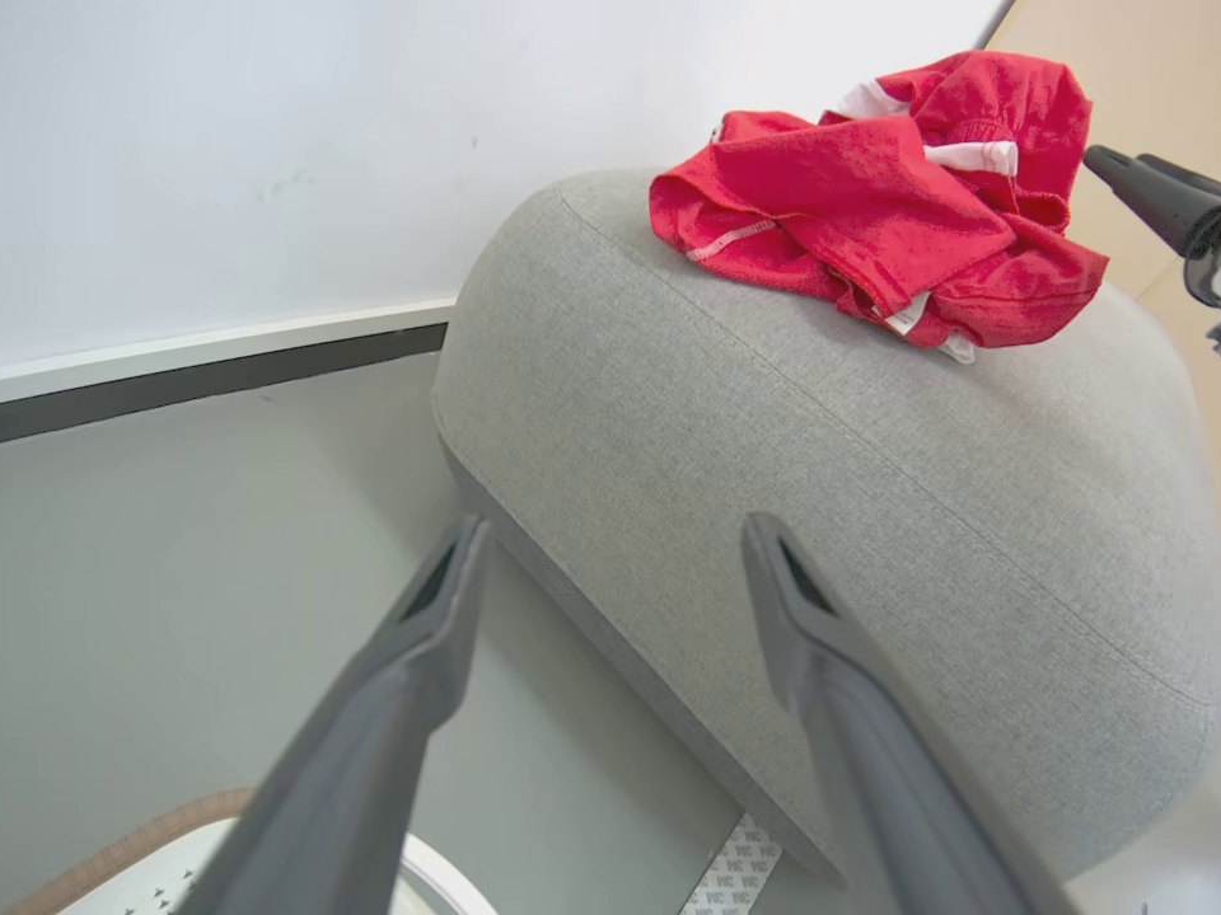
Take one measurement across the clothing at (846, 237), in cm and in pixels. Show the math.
True size ≈ 23.0 cm
Edge pixels: (711, 273), (1073, 179)
Size in pixels = sqrt((1073 - 711)^2 + (273 - 179)^2) = 374 px
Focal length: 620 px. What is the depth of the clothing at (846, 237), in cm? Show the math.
Depth = focal length * true size / size in pixels = 620 * 23.0 / 374 = 38.1 cm
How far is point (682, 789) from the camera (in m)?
0.505
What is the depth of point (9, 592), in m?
0.414
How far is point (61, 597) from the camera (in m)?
0.427
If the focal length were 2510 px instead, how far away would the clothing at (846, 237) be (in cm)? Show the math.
Depth = focal length * true size / size in pixels = 2510 * 23.0 / 374 = 154.4 cm
